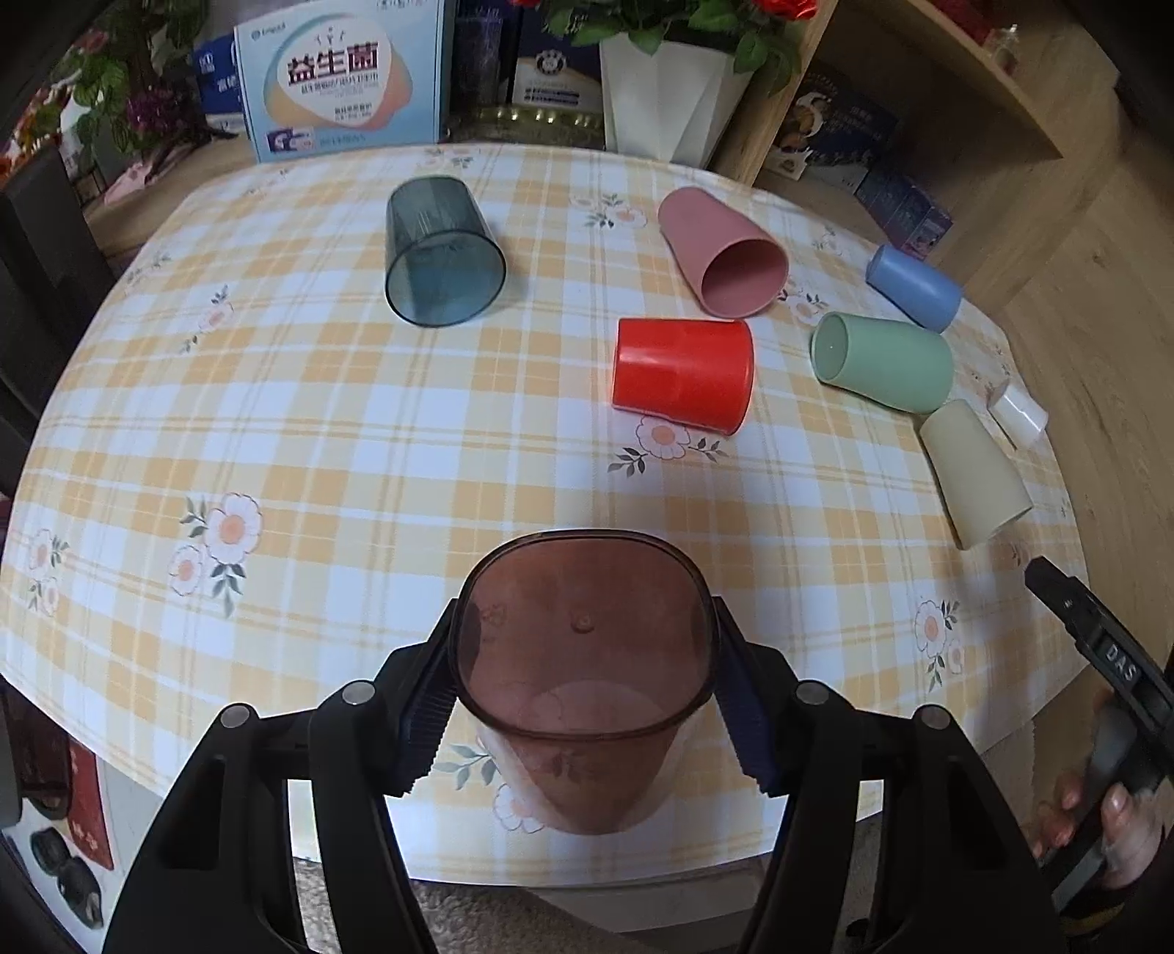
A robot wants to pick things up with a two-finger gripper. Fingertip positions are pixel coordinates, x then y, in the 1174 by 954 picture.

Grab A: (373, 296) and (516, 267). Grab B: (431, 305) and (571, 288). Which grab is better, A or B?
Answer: A

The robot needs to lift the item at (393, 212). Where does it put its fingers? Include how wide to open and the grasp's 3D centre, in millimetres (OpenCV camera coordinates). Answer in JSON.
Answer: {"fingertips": [[371, 254], [494, 231]], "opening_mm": 80, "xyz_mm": [-95, -155, 242]}

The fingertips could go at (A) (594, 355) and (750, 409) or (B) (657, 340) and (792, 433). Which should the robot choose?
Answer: A

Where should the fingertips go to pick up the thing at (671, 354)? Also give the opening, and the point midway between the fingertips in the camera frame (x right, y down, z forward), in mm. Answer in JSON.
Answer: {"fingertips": [[671, 314], [686, 445]], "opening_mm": 90, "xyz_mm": [50, -61, 228]}

